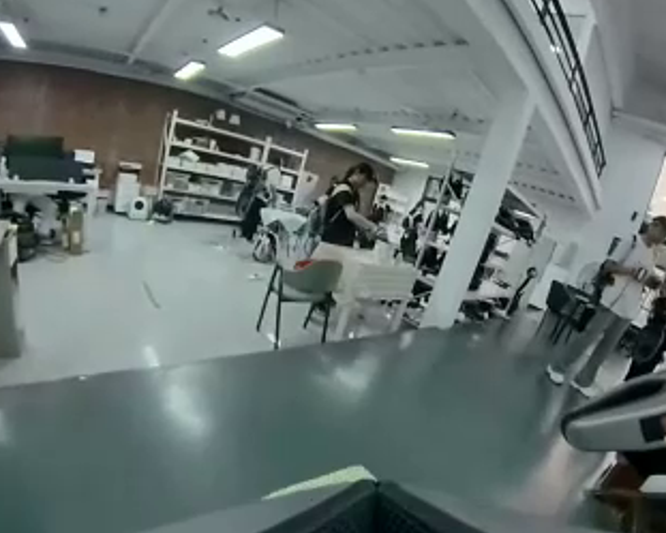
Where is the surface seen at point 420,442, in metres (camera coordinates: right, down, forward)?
(0.406, 0.817, 1.329)

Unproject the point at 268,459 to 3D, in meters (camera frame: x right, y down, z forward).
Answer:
(-0.247, 0.686, 1.032)

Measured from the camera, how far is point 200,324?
8.329 ft

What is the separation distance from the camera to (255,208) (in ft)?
17.859

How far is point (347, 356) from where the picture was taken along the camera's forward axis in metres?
2.014

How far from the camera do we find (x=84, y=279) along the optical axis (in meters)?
2.781

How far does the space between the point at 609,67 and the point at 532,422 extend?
275.68 inches

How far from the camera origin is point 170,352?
2059 millimetres

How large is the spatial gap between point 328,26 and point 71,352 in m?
3.684

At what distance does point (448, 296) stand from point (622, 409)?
3.053 m

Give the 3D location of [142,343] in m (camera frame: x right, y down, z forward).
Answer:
(-1.339, 0.494, 2.071)

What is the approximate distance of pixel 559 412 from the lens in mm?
1937

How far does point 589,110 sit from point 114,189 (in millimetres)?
8505

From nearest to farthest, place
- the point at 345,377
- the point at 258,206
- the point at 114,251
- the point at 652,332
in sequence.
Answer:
1. the point at 345,377
2. the point at 652,332
3. the point at 114,251
4. the point at 258,206

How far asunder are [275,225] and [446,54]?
10.839 feet

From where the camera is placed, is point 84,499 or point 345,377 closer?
point 84,499

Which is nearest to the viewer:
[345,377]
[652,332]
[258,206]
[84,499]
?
[84,499]

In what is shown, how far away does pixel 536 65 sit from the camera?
2.476 meters

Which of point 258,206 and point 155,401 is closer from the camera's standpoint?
point 155,401

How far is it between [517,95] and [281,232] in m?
3.599

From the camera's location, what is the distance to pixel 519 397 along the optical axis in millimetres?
2042

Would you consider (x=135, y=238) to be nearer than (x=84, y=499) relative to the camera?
No

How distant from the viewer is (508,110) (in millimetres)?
2731
